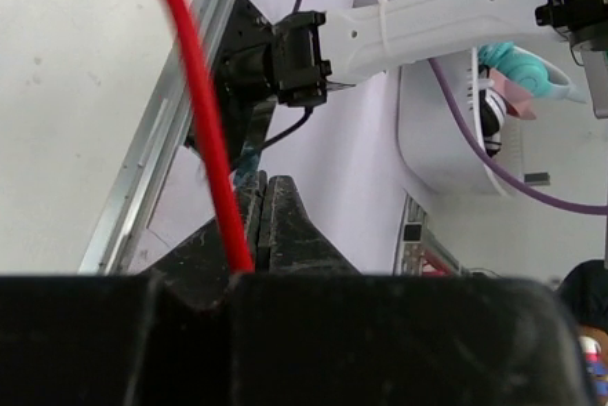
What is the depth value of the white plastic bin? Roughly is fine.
90cm
